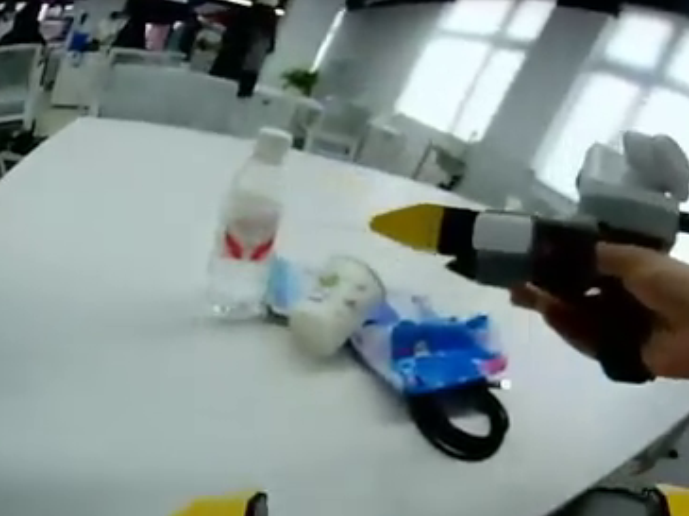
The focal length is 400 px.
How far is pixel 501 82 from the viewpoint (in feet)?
10.75

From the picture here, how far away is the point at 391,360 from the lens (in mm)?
344

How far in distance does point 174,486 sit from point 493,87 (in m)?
3.86

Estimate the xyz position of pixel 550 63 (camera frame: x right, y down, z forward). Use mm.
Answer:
(1595, -1744, 2813)

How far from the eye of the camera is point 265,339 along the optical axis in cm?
37.2

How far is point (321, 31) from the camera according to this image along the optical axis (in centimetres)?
524.9

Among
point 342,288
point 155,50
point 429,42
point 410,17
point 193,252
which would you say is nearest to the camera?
point 342,288

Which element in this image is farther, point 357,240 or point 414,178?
point 414,178

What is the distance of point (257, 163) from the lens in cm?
33.7

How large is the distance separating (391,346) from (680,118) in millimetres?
2772

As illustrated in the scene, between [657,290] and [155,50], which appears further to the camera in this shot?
[155,50]

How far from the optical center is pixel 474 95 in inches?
139.54

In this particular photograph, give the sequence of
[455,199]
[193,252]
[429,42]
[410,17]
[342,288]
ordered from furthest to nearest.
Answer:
[410,17]
[429,42]
[455,199]
[193,252]
[342,288]

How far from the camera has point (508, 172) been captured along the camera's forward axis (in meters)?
1.74

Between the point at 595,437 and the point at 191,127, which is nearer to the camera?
the point at 595,437

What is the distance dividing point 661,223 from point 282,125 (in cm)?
337.3

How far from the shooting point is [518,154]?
3.00 m

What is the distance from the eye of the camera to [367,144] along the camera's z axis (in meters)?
3.53

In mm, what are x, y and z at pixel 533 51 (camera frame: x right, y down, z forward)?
(1521, -1926, 2977)

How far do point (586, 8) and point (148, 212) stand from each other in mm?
3659

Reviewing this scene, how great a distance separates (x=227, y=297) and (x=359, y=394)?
0.15 m

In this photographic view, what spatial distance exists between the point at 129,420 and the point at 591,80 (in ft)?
10.94

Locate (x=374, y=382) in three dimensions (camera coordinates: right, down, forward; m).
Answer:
(0.026, 0.116, 0.363)
